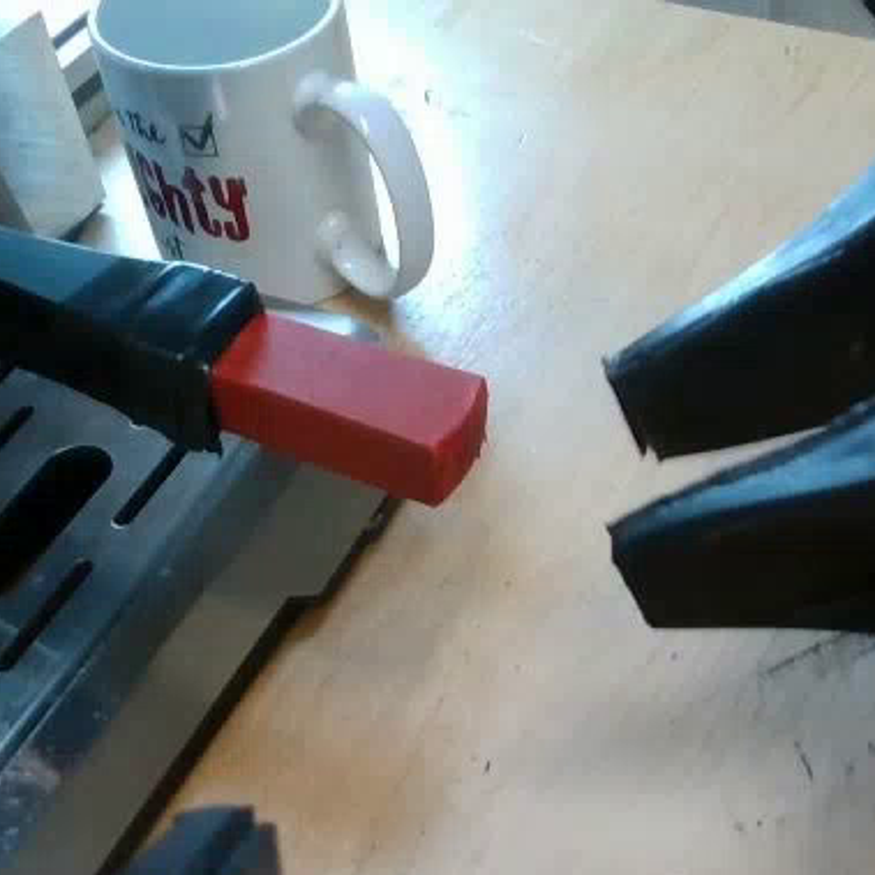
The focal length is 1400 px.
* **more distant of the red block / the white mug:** white mug
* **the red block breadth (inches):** 1.0
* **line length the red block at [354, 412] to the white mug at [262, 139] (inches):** 9.4
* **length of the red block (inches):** 1.9
